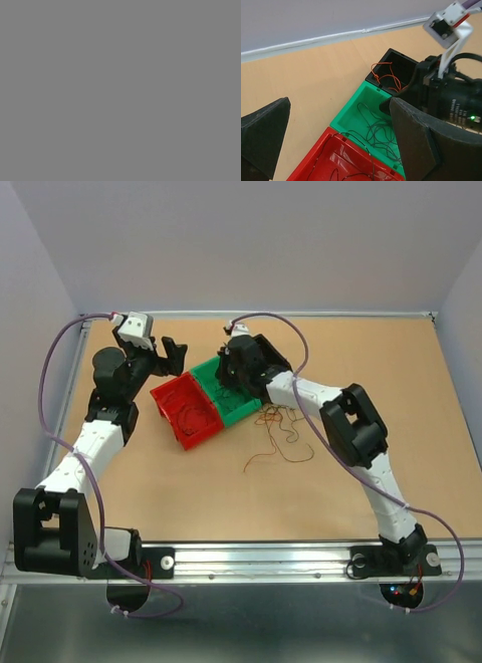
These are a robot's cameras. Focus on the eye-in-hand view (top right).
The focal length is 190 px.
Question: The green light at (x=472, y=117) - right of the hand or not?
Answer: Yes

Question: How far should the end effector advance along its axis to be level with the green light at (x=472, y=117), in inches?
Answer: 0.6

